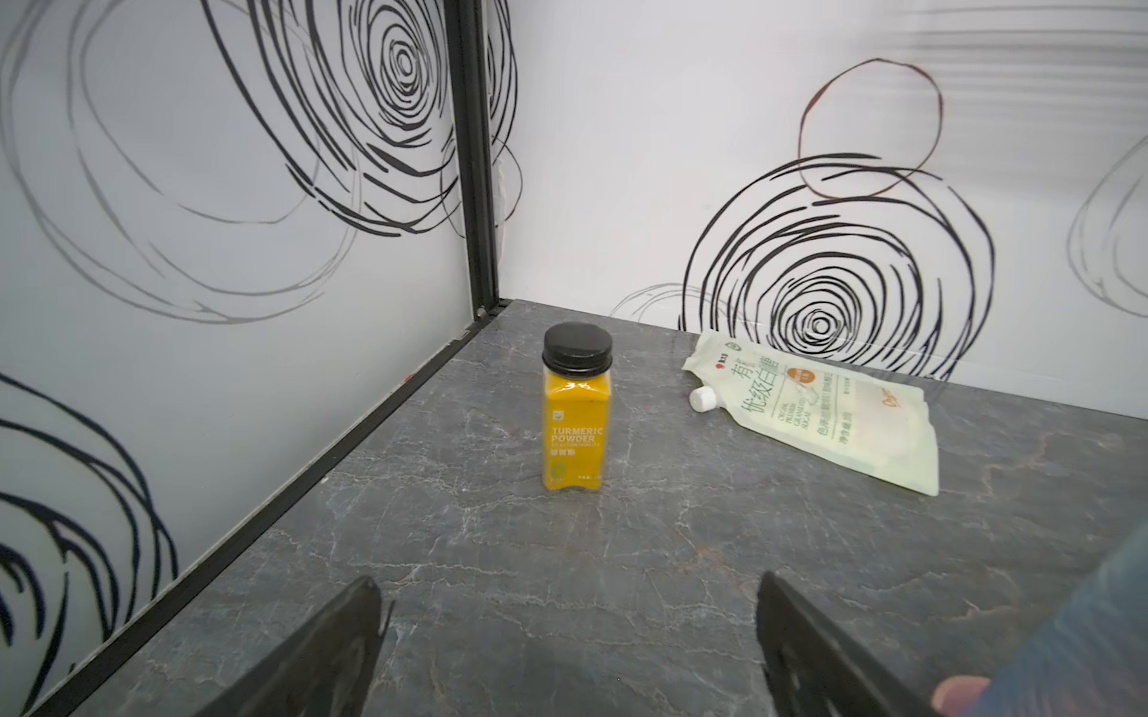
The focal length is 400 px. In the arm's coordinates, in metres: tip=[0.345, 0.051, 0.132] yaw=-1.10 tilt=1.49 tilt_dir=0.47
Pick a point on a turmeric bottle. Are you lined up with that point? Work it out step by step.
Turmeric bottle: pixel (576, 410)
Going straight down, the gripper lands: below the image
Gap right in the image ~ 0.009 m
Gap up in the image ~ 0.141 m
Image right, in the arm's axes = (cos(yaw), sin(yaw)) = (cos(-1.10), sin(-1.10)) = (0.454, -0.891)
Image up, in the arm's axes = (-sin(yaw), cos(yaw)) = (0.891, 0.454)
Move = gap right * image right + gap up * image up = 0.009 * (0.454, -0.891) + 0.141 * (0.891, 0.454) = (0.130, 0.056) m
Target = tip + move = (0.345, 0.051) + (0.130, 0.056) = (0.475, 0.107) m
Length of the move = sqrt(0.130**2 + 0.056**2) = 0.142 m
Lined up (within 0.02 m)? 0.142 >= 0.02, so no
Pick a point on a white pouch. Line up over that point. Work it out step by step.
White pouch: pixel (820, 422)
Going straight down, the gripper lands: below the image
Gap right in the image ~ 0.218 m
Gap up in the image ~ 0.208 m
Image right, in the arm's axes = (cos(yaw), sin(yaw)) = (cos(-1.10), sin(-1.10)) = (0.454, -0.891)
Image up, in the arm's axes = (-sin(yaw), cos(yaw)) = (0.891, 0.454)
Move = gap right * image right + gap up * image up = 0.218 * (0.454, -0.891) + 0.208 * (0.891, 0.454) = (0.284, -0.100) m
Target = tip + move = (0.345, 0.051) + (0.284, -0.100) = (0.629, -0.049) m
Length of the move = sqrt(0.284**2 + (-0.100)**2) = 0.301 m
Lined up to begin with (within 0.02 m)? 0.301 >= 0.02, so no
